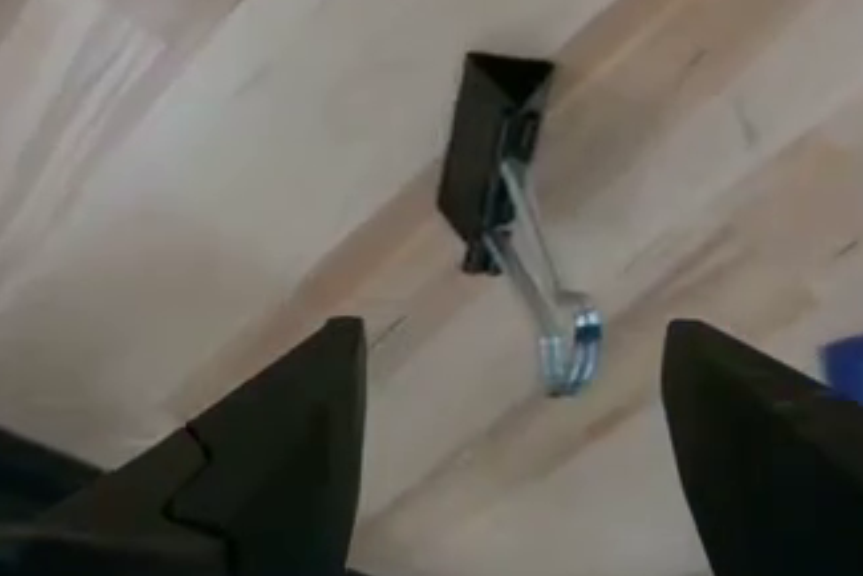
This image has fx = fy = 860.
To center the small black binder clip at pixel (x=497, y=187) on the gripper's axis, what sideways and vertical motion is required? Answer: Move 0.1 cm to the left and 0.9 cm up.
